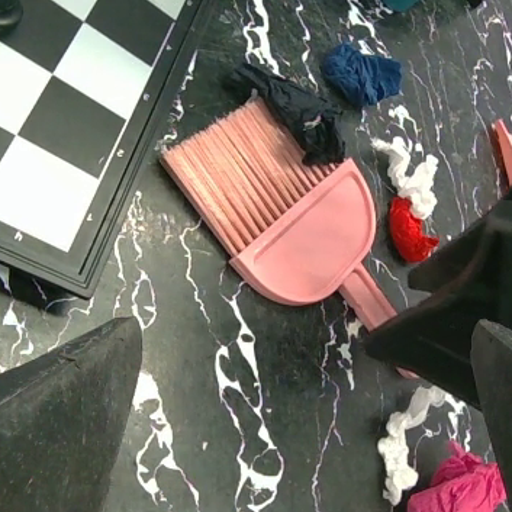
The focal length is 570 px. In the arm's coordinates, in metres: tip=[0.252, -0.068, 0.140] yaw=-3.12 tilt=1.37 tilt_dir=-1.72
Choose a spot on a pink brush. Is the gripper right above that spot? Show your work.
Pink brush: at (292, 224)
Going straight down, the gripper lands at: (118, 406)
Error right in the image ≈ 0.079 m
Error up in the image ≈ 0.109 m
Image right, in the arm's axes = (cos(yaw), sin(yaw)) = (cos(-3.12), sin(-3.12)) = (-1.000, -0.022)
Image up, in the arm's axes = (-sin(yaw), cos(yaw)) = (0.022, -1.000)
Move = error right * image right + error up * image up = 0.079 * (-1.000, -0.022) + 0.109 * (0.022, -1.000) = (-0.077, -0.111) m
Target = tip + move = (0.252, -0.068) + (-0.077, -0.111) = (0.175, -0.179) m
Distance to move = sqrt((-0.077)^2 + (-0.111)^2) = 0.135 m
Lined up (within 0.02 m)? 0.135 >= 0.02, so no
